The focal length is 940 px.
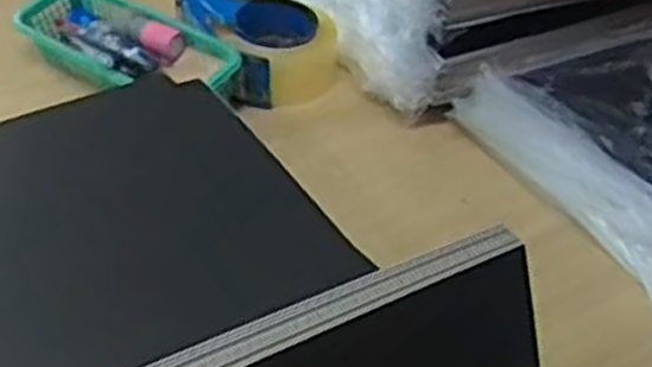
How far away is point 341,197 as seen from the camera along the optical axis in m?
0.814

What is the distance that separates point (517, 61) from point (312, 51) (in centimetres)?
19.9

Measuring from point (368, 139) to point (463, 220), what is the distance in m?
0.146

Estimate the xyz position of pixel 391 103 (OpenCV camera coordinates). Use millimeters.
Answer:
(61, -74, 877)

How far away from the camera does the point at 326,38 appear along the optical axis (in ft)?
3.069

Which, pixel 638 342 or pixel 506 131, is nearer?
pixel 638 342

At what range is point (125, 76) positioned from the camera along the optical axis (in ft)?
2.862

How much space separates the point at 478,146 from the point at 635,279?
20.1 centimetres

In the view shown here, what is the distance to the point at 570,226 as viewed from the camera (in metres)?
0.777

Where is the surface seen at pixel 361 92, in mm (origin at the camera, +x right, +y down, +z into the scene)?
(35, -89, 918)

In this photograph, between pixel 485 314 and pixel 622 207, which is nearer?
pixel 485 314

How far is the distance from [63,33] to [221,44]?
0.561 feet

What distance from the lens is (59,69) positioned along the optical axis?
36.82 inches

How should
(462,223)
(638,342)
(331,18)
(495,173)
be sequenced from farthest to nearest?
(331,18) > (495,173) > (462,223) > (638,342)

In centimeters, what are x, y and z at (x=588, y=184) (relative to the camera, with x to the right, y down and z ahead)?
(21.4, 0.1, 75.9)

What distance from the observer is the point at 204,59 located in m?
0.887

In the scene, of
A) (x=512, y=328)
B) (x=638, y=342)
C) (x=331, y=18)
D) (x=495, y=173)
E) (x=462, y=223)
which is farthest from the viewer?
(x=331, y=18)

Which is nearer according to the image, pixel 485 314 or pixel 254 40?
pixel 485 314

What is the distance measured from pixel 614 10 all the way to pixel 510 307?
55.1 cm

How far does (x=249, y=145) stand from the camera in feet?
2.357

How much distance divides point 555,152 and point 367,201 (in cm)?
16.3

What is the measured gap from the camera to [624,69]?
82.6 cm

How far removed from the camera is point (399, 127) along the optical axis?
0.884 metres
